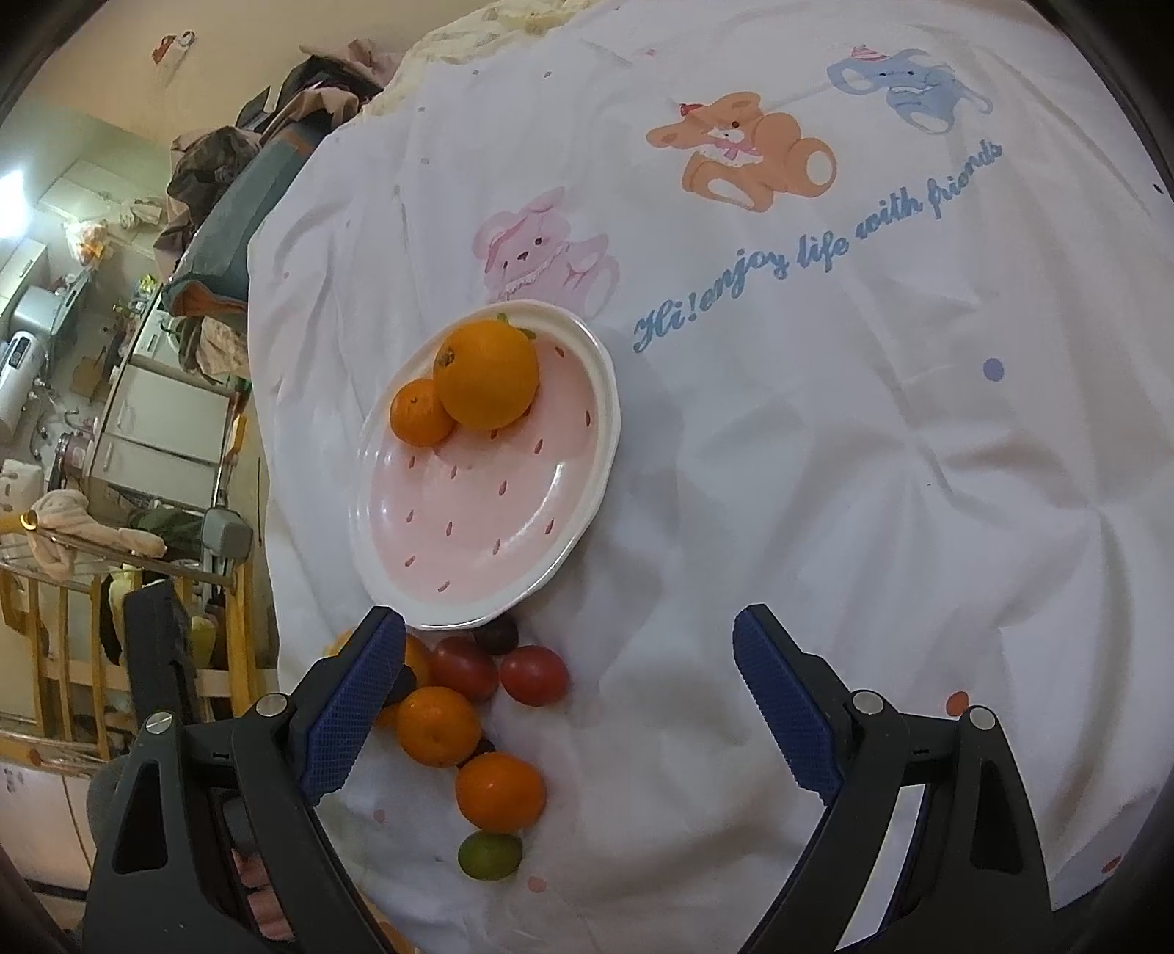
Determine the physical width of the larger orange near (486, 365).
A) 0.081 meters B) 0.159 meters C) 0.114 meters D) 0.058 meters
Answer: D)
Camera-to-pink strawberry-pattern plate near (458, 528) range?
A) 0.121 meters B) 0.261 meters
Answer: B)
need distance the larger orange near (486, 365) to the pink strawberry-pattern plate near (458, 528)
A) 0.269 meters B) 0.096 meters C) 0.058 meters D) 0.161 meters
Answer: B)
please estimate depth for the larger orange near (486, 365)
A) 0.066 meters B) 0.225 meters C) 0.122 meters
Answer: B)
